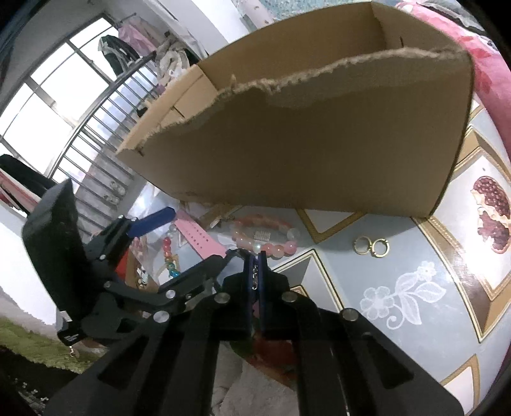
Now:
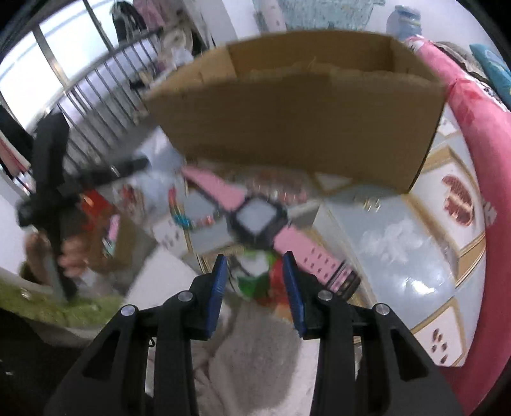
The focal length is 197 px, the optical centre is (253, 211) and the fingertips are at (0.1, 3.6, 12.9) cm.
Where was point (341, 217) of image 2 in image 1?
[338, 270]
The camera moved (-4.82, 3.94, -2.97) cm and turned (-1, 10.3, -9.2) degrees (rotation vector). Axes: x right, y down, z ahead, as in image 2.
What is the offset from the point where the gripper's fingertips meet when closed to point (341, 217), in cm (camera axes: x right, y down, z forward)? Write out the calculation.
Same point in image 1: (338, 270)
Lens distortion: too large to triangulate
Estimated depth ≈ 15.9 cm
Right of the camera ≈ 7.6 cm
Down from the camera ≈ 0.5 cm
Offset = (right, down, depth) - fingertips = (7.6, 0.5, 15.9) - (0.1, 3.6, 12.9) = (7.5, -3.1, 3.0) cm
Would the fingertips close on that exact spot? no
